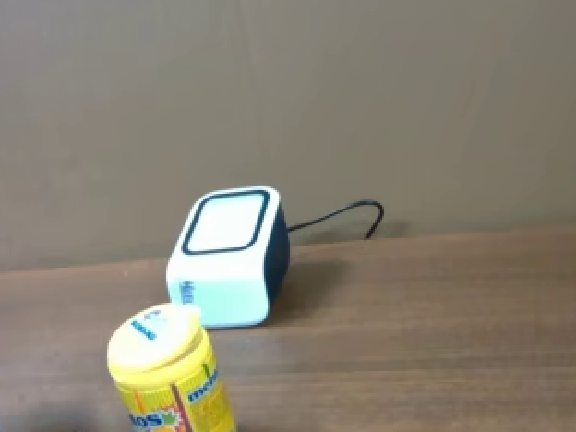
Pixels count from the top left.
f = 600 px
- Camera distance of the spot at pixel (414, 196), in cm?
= 62.6
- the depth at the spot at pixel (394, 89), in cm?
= 58.8
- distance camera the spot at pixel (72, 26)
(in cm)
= 65.8
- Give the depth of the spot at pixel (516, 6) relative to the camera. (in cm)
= 52.4
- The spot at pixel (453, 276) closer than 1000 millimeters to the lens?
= Yes
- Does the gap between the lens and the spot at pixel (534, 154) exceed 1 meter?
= No
